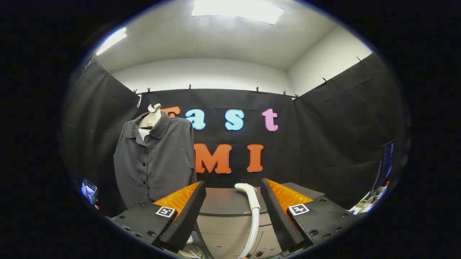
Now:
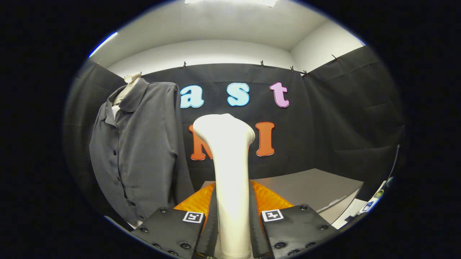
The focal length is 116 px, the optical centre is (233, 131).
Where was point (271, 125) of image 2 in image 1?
[261, 147]
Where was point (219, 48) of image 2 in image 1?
[220, 69]
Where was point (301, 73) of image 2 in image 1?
[293, 97]
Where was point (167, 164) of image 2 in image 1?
[187, 174]
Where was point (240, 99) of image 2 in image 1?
[235, 124]
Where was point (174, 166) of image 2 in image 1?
[190, 175]
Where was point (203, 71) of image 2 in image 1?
[206, 96]
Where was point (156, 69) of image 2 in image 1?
[163, 87]
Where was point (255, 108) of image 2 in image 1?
[248, 132]
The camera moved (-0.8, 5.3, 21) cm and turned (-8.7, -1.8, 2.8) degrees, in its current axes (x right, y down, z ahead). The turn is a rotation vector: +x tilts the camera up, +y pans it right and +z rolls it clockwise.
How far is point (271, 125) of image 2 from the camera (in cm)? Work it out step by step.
Same point in image 1: (261, 147)
Lens distortion: small
Corrected for the turn = (261, 147) rotated by (8.7, 1.8, -2.8) degrees = (265, 128)
Parallax in x = 265 - 271 = -6 px, too small to triangulate
Estimated depth: about 102.4 cm
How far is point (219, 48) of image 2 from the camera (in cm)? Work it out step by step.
Same point in image 1: (220, 69)
Lens distortion: too large to triangulate
Estimated depth: about 166.9 cm
